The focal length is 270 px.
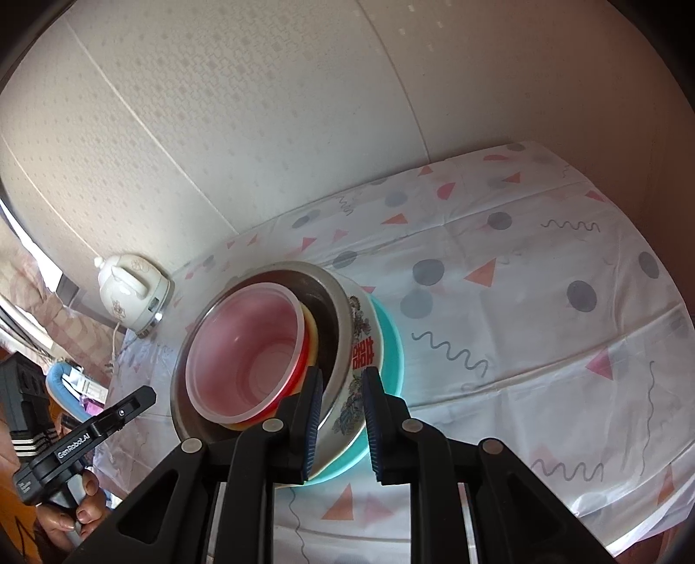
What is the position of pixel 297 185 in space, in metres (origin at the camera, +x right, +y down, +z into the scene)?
(-0.078, -0.205, 0.433)

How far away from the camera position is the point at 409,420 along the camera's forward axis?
0.08 meters

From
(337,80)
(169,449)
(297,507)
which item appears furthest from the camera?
(337,80)

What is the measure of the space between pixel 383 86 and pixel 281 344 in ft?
1.26

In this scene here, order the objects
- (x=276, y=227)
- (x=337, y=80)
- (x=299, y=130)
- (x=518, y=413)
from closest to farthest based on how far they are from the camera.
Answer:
(x=518, y=413), (x=337, y=80), (x=299, y=130), (x=276, y=227)

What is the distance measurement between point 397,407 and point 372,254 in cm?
22.3

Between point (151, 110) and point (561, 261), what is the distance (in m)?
0.60

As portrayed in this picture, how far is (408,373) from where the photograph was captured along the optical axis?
0.20 m

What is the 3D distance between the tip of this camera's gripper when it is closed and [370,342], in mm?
39

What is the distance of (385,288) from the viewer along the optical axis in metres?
0.26

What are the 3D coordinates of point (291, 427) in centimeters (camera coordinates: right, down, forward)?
(-1.7, 4.2, 8.1)

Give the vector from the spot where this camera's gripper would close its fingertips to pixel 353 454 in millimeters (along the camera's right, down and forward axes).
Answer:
(7, 71, 38)

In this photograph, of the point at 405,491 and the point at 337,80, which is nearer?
the point at 405,491

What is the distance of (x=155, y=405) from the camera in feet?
1.04

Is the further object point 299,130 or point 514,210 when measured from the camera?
point 299,130

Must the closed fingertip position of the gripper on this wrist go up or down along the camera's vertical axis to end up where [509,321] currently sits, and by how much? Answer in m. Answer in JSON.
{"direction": "up", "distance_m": 0.021}

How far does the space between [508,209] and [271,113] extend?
1.177ft

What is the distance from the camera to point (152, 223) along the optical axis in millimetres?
450

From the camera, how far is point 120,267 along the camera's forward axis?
0.37 metres

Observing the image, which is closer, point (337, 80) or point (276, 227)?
point (337, 80)

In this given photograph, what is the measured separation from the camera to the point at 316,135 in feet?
1.19

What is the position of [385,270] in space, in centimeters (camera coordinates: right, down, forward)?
(4.4, -3.3, 27.1)

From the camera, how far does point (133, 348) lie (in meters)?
0.47

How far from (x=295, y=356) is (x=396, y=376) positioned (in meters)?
0.08

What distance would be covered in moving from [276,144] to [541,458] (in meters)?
0.50

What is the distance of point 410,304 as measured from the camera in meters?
0.23

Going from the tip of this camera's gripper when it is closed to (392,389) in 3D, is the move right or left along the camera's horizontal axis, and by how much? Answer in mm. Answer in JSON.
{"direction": "right", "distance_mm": 35}
